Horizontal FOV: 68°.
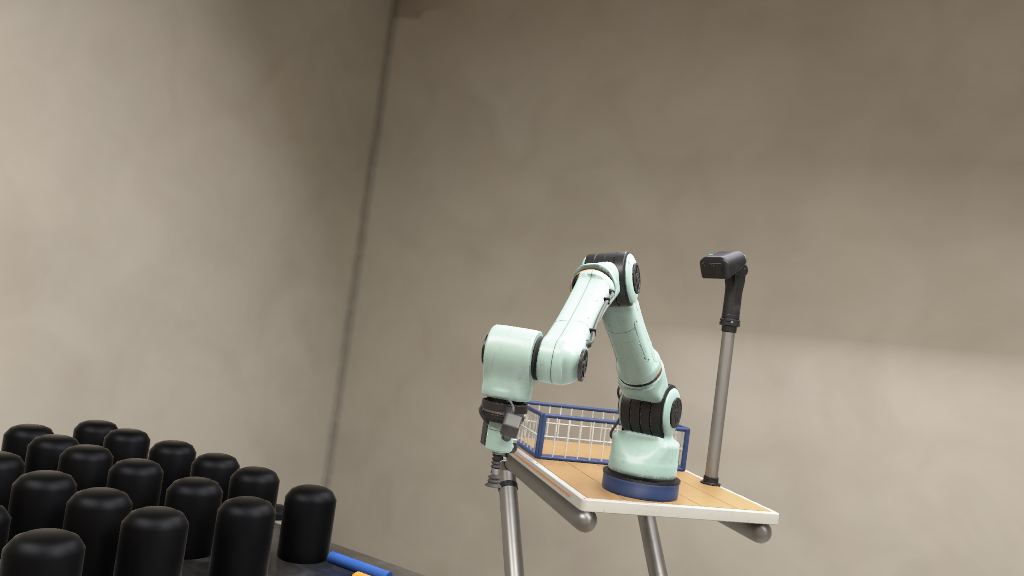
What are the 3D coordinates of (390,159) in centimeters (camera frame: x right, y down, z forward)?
(-65.2, -68.9, 410.5)

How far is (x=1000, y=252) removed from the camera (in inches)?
105.62

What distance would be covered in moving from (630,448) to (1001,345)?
5.716 feet

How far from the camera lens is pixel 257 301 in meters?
3.578

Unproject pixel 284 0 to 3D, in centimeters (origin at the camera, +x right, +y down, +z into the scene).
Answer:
(-105.5, -133.4, 355.1)

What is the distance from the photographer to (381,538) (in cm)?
386.9

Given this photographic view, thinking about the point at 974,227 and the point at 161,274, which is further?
the point at 161,274

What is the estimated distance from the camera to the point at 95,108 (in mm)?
2838

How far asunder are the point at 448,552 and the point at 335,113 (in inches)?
88.52

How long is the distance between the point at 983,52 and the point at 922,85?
217 mm

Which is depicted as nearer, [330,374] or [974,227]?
[974,227]

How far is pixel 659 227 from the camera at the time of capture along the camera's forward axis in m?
3.314

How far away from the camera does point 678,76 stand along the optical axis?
3345mm

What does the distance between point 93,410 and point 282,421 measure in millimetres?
985

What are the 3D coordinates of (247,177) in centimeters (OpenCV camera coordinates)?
(-119.7, -50.0, 346.3)

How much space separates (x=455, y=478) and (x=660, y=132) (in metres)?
1.878

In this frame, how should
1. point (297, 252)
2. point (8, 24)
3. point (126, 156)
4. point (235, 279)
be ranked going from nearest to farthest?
point (8, 24) → point (126, 156) → point (235, 279) → point (297, 252)

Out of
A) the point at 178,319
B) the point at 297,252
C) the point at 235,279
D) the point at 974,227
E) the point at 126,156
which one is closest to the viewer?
the point at 974,227

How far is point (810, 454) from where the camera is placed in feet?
9.573

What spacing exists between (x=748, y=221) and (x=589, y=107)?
0.928m

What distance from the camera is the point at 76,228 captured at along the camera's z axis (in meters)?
2.819

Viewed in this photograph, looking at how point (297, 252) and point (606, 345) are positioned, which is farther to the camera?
point (297, 252)

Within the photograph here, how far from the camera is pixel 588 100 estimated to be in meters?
3.551
